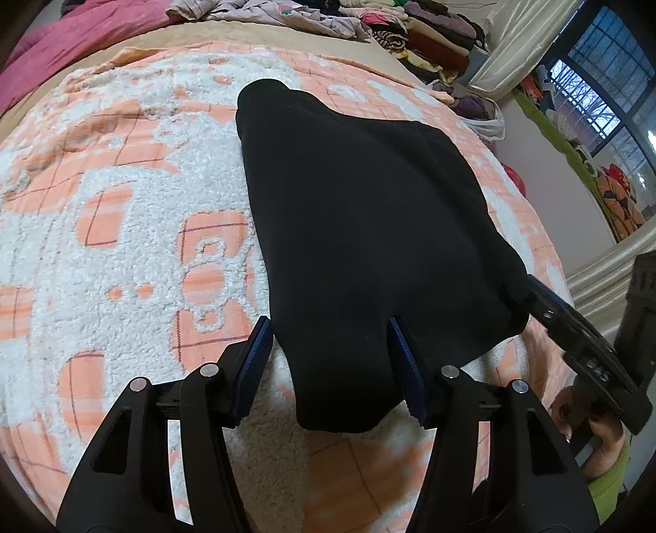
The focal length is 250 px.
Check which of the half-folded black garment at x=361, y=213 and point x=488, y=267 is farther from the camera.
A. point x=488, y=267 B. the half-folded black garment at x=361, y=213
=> A.
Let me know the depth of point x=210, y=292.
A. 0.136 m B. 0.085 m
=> A.
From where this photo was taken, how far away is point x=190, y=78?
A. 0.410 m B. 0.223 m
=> B.
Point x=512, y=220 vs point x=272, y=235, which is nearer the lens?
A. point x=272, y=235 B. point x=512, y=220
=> A.
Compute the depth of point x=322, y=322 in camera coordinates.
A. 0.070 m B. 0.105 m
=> B.
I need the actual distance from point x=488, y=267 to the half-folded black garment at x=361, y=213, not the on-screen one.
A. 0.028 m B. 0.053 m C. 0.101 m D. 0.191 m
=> C.
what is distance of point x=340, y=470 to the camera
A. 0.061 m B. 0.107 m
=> B.
